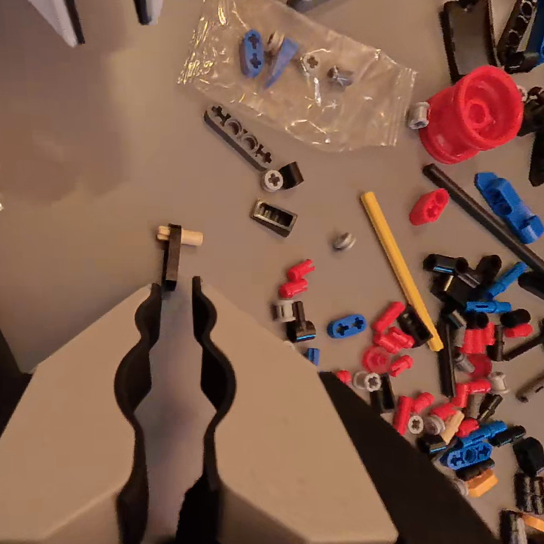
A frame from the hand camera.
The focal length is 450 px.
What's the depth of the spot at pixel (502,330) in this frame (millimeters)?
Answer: From the lens, the spot at pixel (502,330) is about 219 mm away.
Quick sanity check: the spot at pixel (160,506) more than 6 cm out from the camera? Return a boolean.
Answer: true
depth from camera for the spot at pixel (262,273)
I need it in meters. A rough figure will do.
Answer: The distance between the lens and the spot at pixel (262,273) is 0.17 m.
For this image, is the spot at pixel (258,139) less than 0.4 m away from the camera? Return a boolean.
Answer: true
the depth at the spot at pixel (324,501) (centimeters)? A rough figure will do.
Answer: Looking through the camera, the spot at pixel (324,501) is about 7 cm away.
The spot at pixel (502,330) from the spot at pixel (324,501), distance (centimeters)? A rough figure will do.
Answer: The spot at pixel (502,330) and the spot at pixel (324,501) sit about 17 cm from each other.
